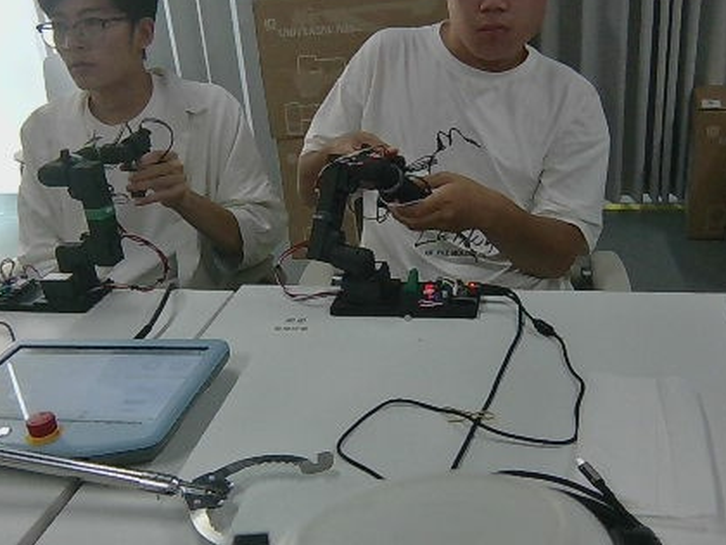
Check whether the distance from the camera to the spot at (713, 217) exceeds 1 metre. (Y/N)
Y.
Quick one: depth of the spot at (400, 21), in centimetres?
270.0 centimetres.
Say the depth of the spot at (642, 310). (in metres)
1.013 metres.
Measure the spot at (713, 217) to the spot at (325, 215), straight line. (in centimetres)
223.0 centimetres.
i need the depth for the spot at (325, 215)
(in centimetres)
109.9 centimetres.
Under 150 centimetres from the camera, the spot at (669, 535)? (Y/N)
Y.
